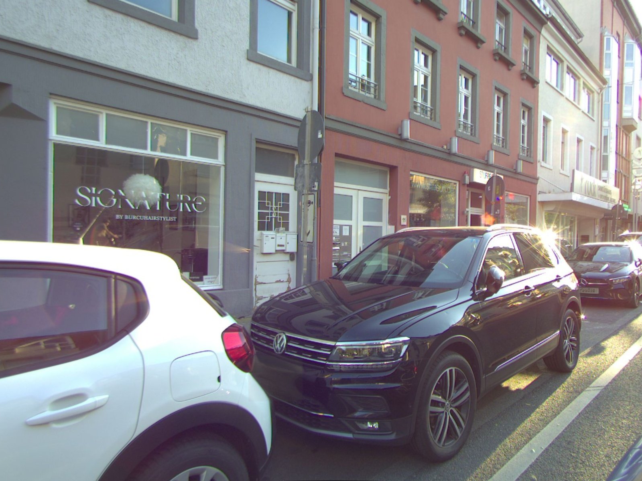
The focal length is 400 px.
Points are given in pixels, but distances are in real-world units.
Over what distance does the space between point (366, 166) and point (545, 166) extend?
35.5ft

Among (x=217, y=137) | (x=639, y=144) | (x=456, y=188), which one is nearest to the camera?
(x=217, y=137)

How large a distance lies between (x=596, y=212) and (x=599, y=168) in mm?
3635

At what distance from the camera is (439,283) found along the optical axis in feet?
15.1

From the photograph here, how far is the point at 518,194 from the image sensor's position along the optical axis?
1657 cm

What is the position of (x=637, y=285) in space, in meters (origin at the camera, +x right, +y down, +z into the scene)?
(7.10, 0.98, 8.68)

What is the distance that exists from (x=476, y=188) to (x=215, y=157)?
32.3ft

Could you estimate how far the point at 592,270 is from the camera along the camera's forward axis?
885 centimetres

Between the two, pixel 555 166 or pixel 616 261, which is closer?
pixel 616 261

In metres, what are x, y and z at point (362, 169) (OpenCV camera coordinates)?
(0.98, -1.59, 9.24)

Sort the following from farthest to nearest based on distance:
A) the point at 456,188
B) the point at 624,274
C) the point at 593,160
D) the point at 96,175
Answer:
the point at 593,160 → the point at 456,188 → the point at 96,175 → the point at 624,274

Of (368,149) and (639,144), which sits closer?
(368,149)

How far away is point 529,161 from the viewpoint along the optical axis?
15.1 m

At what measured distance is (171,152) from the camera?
612cm

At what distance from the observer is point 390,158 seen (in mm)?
9405

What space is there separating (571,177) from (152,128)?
19.2 m

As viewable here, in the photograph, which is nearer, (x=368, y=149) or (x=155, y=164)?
(x=368, y=149)

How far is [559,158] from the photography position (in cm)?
1741

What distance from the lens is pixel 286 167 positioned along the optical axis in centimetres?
829

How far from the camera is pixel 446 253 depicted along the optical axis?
5412mm

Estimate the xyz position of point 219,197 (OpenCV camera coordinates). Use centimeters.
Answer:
(-171, -69, 678)

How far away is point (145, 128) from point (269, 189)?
229 centimetres

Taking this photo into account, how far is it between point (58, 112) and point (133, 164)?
4.92 metres
